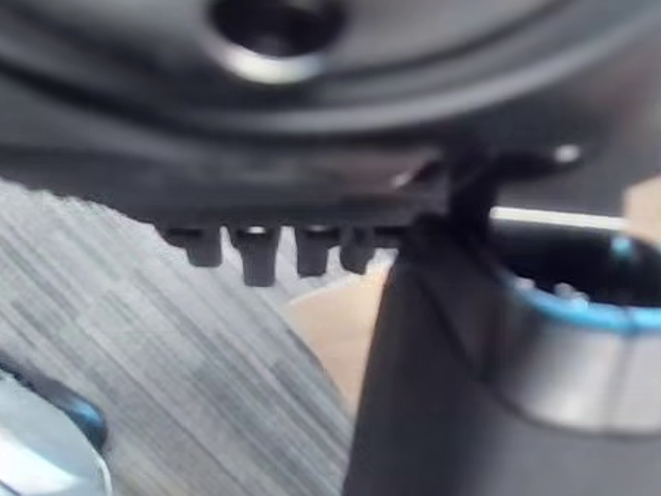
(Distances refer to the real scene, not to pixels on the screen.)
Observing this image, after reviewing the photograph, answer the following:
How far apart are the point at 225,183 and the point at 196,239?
0.191 feet

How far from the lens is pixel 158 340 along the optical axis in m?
0.552

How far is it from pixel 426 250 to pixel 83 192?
50 mm

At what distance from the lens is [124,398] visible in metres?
0.518

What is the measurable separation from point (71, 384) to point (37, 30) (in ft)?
1.862

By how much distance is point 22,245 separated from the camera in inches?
20.42

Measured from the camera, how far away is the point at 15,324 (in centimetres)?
49.2

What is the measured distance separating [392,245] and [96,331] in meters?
0.535

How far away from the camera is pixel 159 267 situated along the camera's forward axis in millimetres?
579

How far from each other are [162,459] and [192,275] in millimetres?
240

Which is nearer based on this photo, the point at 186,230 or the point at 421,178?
the point at 421,178

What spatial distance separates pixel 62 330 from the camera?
0.510 metres

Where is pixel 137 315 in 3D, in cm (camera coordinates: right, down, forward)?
(-25.1, 8.9, 55.1)

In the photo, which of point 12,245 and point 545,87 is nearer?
point 545,87

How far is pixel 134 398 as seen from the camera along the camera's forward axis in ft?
1.713

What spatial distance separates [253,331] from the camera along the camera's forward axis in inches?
23.95

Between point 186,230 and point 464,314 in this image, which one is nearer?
point 464,314

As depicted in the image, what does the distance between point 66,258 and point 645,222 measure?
0.575 m

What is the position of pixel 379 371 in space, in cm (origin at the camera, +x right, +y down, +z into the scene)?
(0.7, 1.8, 6.3)

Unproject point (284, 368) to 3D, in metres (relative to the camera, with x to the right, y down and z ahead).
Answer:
(-0.065, 0.175, 0.612)

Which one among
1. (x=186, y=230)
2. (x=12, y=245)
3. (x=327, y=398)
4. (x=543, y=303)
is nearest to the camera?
(x=543, y=303)

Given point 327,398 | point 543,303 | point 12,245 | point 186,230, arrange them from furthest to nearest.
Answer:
1. point 327,398
2. point 12,245
3. point 186,230
4. point 543,303

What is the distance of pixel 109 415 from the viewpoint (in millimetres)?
505
